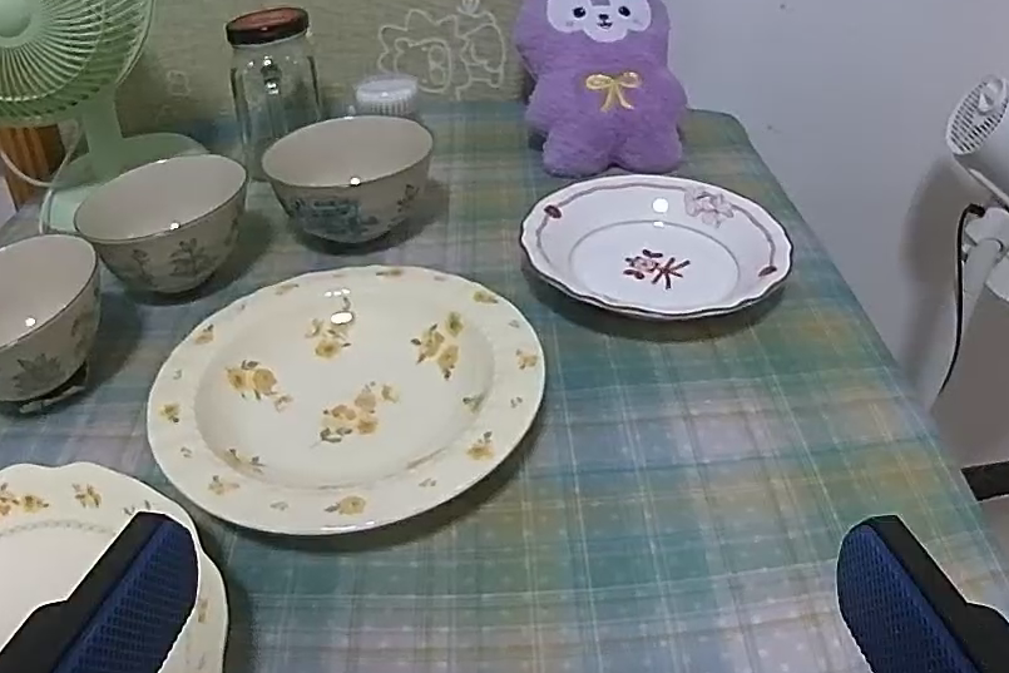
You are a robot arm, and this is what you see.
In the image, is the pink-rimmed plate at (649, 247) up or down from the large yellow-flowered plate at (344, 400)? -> up
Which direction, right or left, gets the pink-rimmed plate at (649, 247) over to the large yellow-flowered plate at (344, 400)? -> left
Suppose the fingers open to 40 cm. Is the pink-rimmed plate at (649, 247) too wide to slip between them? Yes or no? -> no
